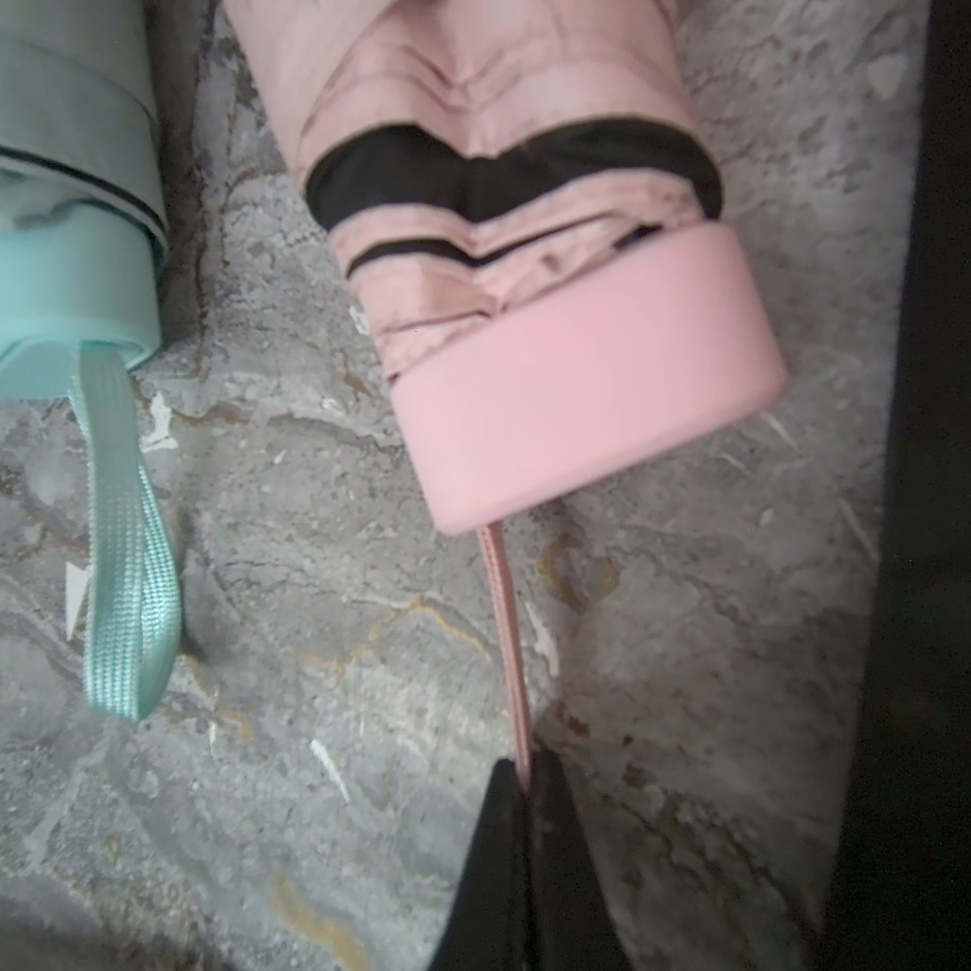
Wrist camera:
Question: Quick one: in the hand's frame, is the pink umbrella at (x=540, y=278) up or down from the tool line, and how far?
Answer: 0.078 m up

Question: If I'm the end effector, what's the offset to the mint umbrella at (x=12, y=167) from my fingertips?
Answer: 0.092 m to the left; 0.091 m up; 0.045 m forward

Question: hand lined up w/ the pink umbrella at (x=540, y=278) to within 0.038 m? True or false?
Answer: false

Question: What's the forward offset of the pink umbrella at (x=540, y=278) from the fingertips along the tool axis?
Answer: 0.009 m

